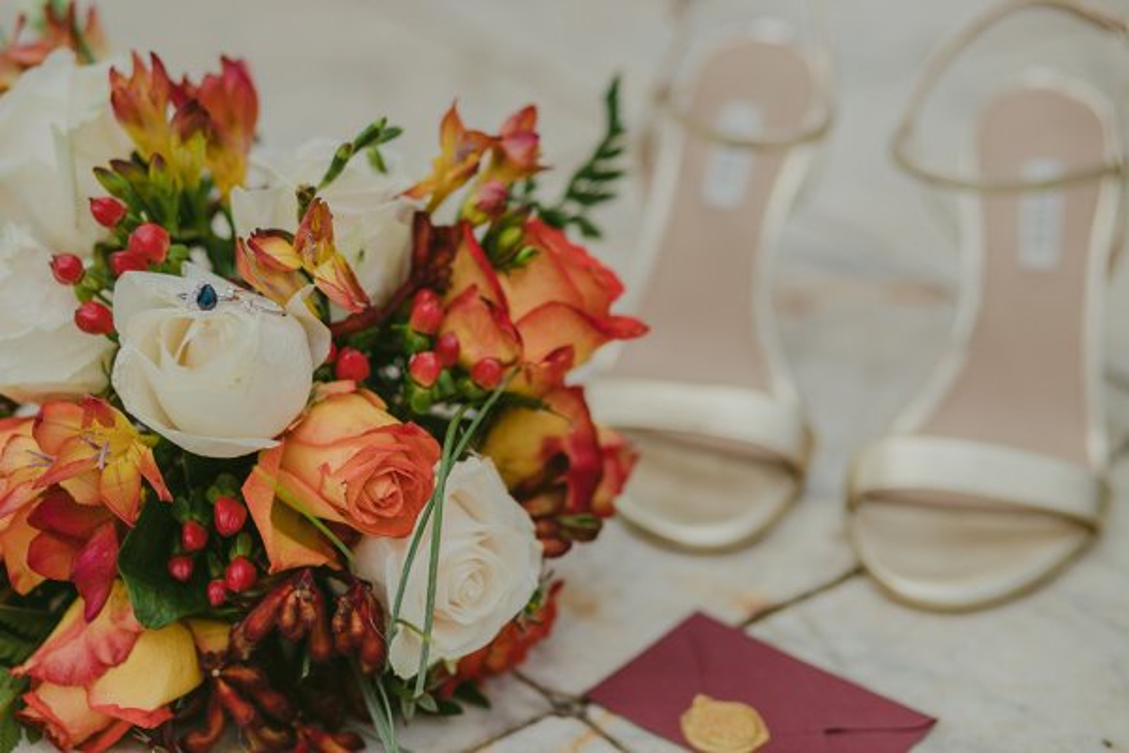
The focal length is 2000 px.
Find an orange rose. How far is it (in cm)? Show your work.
Position in the image: (341, 475)
Edges: (256, 524), (422, 430)
Size in the image = √((422 − 256)² + (524 − 430)²) = 191 px
Physical size ≈ 4.8 cm
Distance from the camera = focal length × physical size / size in the image = 2000 × 4.8 / 191 = 50.3 cm
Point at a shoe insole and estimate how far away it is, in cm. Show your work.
Position in the image: (1009, 366)
Edges: (956, 603), (1069, 95)
Size in the image = √((1069 − 956)² + (603 − 95)²) = 520 px
Physical size ≈ 19.2 cm
Distance from the camera = focal length × physical size / size in the image = 2000 × 19.2 / 520 = 73.8 cm
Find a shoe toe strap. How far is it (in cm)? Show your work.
Position in the image: (977, 477)
Edges: (855, 462), (1105, 492)
Size in the image = √((1105 − 855)² + (492 − 462)²) = 252 px
Physical size ≈ 8.6 cm
Distance from the camera = focal length × physical size / size in the image = 2000 × 8.6 / 252 = 68.3 cm
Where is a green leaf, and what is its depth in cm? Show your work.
Position in the image: (589, 176)
Edges: (559, 228), (618, 78)
Size in the image = √((618 − 559)² + (228 − 78)²) = 161 px
Physical size ≈ 4.8 cm
Distance from the camera = focal length × physical size / size in the image = 2000 × 4.8 / 161 = 59.6 cm
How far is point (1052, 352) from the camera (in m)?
0.740
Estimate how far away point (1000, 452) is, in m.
0.691
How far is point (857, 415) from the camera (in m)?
0.780
